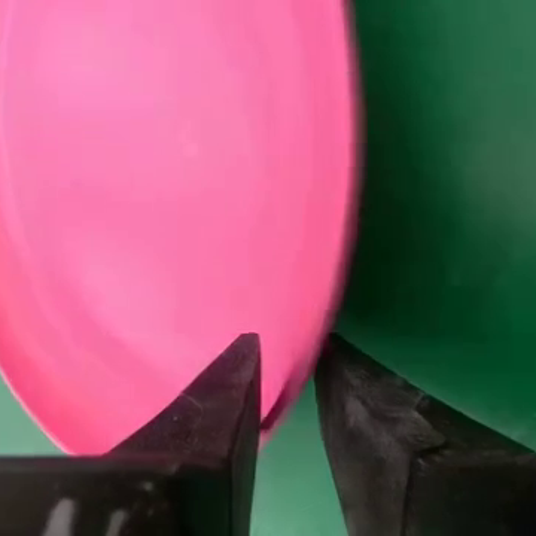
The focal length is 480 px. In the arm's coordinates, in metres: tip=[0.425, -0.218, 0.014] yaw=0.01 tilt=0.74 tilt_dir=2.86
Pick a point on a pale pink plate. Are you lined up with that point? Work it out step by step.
Pale pink plate: at (137, 121)
Going straight down, the gripper lands at: (326, 343)
Offset right in the image ≈ -0.064 m
Offset up in the image ≈ 0.058 m
Image right, in the arm's axes = (cos(yaw), sin(yaw)) = (cos(0.01), sin(0.01)) = (1.000, 0.010)
Image up, in the arm's axes = (-sin(yaw), cos(yaw)) = (-0.010, 1.000)
Move = offset right × image right + offset up × image up = -0.064 × (1.000, 0.010) + 0.058 × (-0.010, 1.000) = (-0.065, 0.057) m
Target = tip + move = (0.425, -0.218) + (-0.065, 0.057) = (0.360, -0.161) m
Length of the move = √((-0.065)² + 0.057²) = 0.086 m
Lined up (within 0.02 m)? 0.086 ≥ 0.02, so no
